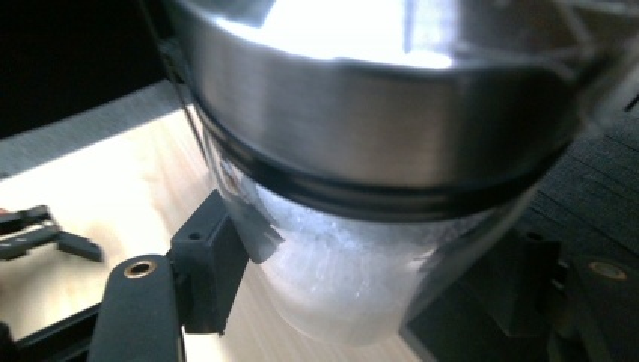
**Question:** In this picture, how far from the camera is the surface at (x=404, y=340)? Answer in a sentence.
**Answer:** From the viewpoint of this photo, the surface at (x=404, y=340) is 0.261 metres away.

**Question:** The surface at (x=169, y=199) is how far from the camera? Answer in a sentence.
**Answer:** The surface at (x=169, y=199) lies at roughly 0.348 metres from the camera.

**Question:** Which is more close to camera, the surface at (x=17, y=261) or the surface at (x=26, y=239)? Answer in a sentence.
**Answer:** Between the surface at (x=26, y=239) and the surface at (x=17, y=261), the nearer to the camera turns out to be the surface at (x=26, y=239).

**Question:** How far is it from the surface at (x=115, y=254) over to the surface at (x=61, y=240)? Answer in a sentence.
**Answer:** The Euclidean distance from the surface at (x=115, y=254) to the surface at (x=61, y=240) measures 0.045 metres.

